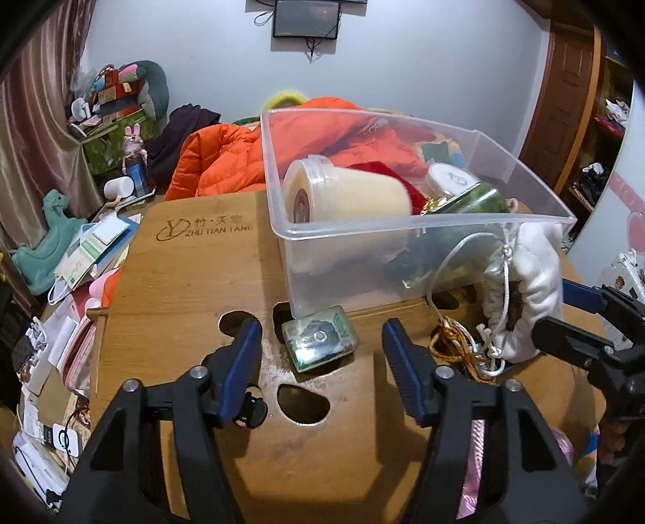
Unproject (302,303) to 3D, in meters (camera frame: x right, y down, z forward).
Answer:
(-0.010, 0.022, 0.126)

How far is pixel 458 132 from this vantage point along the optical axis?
224 mm

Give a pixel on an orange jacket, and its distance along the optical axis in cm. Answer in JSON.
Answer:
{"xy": [226, 157], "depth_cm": 30.0}

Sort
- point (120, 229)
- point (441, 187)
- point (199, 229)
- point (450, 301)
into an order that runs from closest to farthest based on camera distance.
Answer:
point (450, 301), point (199, 229), point (441, 187), point (120, 229)

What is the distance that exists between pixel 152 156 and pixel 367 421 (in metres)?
1.000

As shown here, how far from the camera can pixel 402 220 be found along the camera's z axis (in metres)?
0.092

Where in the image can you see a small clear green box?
(321, 337)

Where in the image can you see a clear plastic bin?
(403, 224)

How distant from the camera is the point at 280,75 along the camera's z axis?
1.268m

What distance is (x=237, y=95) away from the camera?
1314 mm

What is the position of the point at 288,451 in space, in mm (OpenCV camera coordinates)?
(-17, 92, 92)

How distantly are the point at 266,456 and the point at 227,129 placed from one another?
42.1 centimetres

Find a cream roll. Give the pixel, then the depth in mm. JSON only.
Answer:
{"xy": [347, 194], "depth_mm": 119}

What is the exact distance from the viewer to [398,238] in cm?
9.8

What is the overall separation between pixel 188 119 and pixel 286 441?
100.2cm

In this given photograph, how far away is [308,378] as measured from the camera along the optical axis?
11.9cm

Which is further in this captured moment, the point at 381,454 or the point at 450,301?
the point at 450,301

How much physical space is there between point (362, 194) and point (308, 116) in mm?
115

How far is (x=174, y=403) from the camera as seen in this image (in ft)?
0.185

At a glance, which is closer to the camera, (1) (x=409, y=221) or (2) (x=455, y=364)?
(1) (x=409, y=221)

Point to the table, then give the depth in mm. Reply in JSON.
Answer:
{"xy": [181, 289], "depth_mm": 144}

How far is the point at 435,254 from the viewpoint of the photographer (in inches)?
4.57
